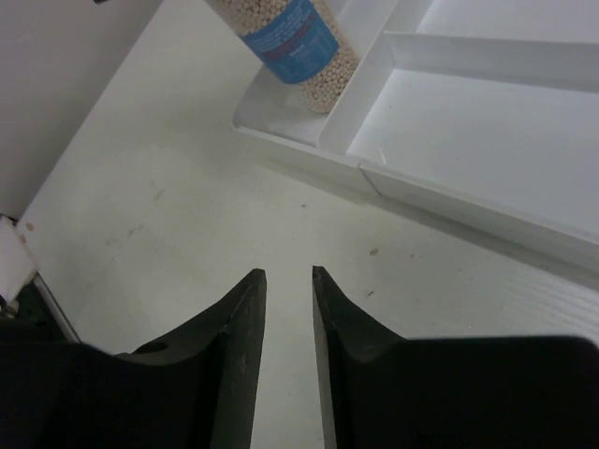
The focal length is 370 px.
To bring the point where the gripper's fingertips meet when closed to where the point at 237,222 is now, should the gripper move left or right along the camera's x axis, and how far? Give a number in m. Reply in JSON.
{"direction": "left", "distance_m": 0.049}

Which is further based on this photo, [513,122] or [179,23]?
[179,23]

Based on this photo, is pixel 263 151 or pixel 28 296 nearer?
pixel 263 151

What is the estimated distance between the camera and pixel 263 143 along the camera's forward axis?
286mm

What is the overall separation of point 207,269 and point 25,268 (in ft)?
1.049

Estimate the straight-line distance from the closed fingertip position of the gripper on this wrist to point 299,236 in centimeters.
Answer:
12.6

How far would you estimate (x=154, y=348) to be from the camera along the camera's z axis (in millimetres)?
71

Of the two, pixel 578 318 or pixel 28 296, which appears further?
pixel 28 296

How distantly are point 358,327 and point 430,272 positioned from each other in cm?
14.7

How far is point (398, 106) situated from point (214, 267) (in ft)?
0.629

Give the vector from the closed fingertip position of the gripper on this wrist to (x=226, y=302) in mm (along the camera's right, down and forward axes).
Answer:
(-16, 2, -45)

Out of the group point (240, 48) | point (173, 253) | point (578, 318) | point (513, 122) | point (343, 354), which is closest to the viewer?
point (343, 354)

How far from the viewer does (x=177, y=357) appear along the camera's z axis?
2.40 inches

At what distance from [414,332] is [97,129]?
0.517m

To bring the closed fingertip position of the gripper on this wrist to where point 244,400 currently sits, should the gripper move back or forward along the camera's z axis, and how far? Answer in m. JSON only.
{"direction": "back", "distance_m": 0.052}

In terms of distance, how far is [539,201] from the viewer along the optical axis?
19.9cm

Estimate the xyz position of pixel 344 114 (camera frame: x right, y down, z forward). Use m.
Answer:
(0.031, -0.080, 0.259)

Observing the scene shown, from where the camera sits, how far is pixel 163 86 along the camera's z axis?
0.471m

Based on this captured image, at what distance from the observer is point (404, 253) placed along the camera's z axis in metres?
0.228

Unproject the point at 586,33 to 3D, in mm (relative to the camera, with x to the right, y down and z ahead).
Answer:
(173, -118, 221)

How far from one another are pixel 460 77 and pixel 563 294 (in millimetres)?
156

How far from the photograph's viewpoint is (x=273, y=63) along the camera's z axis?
0.840 ft

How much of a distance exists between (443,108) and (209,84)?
274 mm

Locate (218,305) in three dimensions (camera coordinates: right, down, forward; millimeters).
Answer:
(-23, 21, 101)

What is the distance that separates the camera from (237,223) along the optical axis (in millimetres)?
312

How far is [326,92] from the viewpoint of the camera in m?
0.277

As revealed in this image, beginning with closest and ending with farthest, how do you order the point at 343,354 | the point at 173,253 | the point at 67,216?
the point at 343,354, the point at 173,253, the point at 67,216
